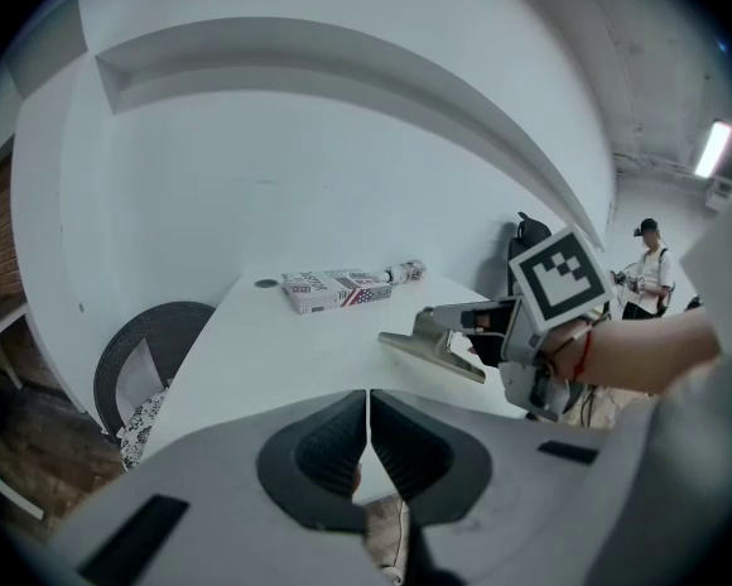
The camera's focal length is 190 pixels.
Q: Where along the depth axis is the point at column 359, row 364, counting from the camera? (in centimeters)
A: about 27.2 cm
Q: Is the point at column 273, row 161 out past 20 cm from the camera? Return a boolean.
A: true
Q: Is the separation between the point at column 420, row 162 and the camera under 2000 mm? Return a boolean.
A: true
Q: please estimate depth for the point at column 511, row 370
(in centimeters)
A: about 15.3 cm
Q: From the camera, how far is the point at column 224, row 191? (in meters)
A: about 0.441 m
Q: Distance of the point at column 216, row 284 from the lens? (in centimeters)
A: about 53.1 cm
